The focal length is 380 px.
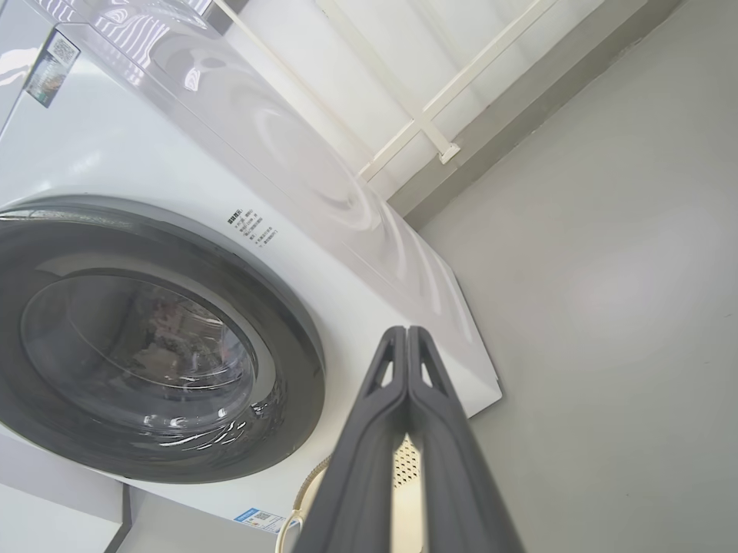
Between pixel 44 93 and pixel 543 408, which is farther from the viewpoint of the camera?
pixel 543 408

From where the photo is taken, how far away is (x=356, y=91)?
4.170 feet

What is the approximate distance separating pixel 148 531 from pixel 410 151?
1.772m

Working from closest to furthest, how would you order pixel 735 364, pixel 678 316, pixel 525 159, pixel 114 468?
1. pixel 735 364
2. pixel 678 316
3. pixel 114 468
4. pixel 525 159

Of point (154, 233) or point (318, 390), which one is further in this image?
point (318, 390)

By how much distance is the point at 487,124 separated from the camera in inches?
49.79

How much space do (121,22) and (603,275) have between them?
0.750 m

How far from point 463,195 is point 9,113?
1.092 metres

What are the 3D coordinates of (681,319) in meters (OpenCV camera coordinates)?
(0.436, 0.058, 0.487)

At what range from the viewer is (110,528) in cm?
162.9

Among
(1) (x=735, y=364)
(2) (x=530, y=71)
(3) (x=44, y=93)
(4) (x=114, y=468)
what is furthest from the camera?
(2) (x=530, y=71)

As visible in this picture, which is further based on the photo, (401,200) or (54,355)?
(401,200)

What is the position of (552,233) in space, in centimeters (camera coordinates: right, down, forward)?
(39.7, -9.3, 80.2)

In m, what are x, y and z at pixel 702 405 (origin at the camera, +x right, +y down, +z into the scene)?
(0.398, 0.153, 0.403)

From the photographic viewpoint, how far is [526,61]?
127.5cm

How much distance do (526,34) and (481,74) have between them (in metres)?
0.181

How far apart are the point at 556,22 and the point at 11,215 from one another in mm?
1481

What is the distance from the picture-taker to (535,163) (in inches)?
40.73

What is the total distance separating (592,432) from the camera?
0.478m

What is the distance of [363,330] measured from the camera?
0.506 meters

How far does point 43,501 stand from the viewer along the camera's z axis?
1515mm

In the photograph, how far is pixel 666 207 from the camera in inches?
24.52

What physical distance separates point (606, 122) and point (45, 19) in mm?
1043
